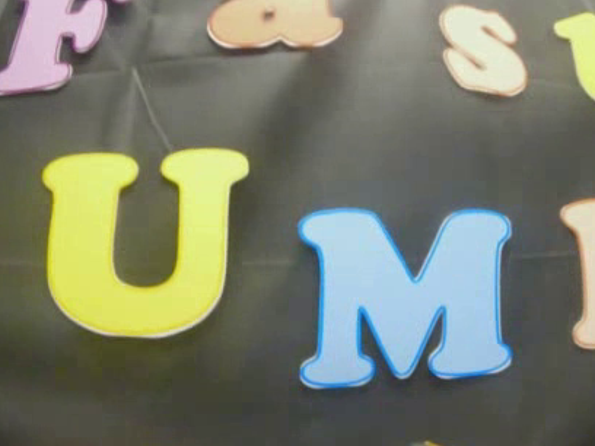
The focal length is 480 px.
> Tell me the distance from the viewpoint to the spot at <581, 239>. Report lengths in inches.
29.7 inches
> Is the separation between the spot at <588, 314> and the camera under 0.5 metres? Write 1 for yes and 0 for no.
0
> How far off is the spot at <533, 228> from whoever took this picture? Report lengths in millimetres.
765 millimetres
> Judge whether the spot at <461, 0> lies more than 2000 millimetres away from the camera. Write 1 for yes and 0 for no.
0
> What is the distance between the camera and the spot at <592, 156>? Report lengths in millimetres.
807 millimetres
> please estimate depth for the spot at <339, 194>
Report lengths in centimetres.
76.2 centimetres
